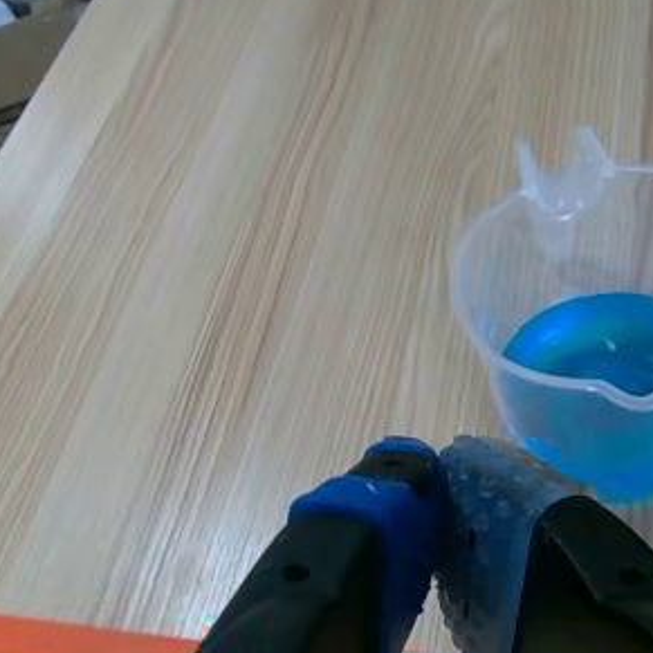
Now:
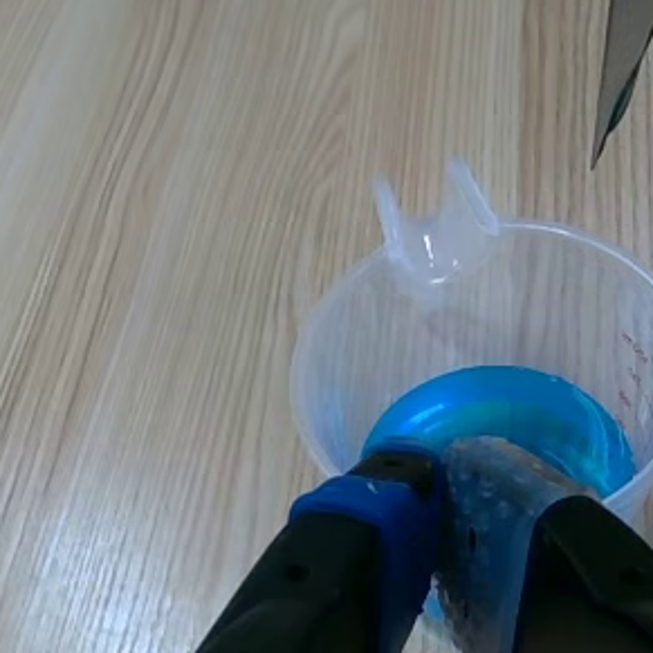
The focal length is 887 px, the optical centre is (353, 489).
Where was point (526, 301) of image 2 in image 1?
[637, 233]
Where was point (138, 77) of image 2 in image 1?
[315, 83]
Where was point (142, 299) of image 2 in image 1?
[320, 257]
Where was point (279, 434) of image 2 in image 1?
[432, 358]
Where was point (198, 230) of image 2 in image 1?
[366, 202]
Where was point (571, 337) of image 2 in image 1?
out of view
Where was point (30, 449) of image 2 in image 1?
[230, 372]
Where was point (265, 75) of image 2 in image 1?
[423, 76]
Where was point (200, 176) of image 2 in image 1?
[368, 160]
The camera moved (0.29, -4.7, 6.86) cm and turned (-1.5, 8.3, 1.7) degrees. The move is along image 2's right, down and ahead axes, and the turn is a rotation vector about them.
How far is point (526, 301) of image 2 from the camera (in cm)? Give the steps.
Same point in image 1: (637, 233)
Lens distortion: small
Corrected for the turn = (637, 233) rotated by (1.5, -8.3, -1.7) degrees = (495, 211)
Shift in y = 211 − 301 = -90 px
Pixels from centre = 211 − 489 = -278 px
Depth = (focal length × move down − pixels from centre × move ahead) ÷ shift = (887 × (-4.7) − (-278) × 6.86) ÷ (-90) = (-4168.9 − (-1907.08)) ÷ (-90) = -2261.82 ÷ (-90) = 25.1 cm
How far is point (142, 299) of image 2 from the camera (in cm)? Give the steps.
Same point in image 1: (320, 257)
Lens distortion: small
Corrected for the turn = (320, 257) rotated by (1.5, -8.3, -1.7) degrees = (182, 231)
Shift in y = 231 − 299 = -68 px
Pixels from centre = 231 − 489 = -258 px
Depth = (focal length × move down − pixels from centre × move ahead) ÷ shift = (887 × (-4.7) − (-258) × 6.86) ÷ (-68) = (-4168.9 − (-1769.88)) ÷ (-68) = -2399.02 ÷ (-68) = 35.3 cm
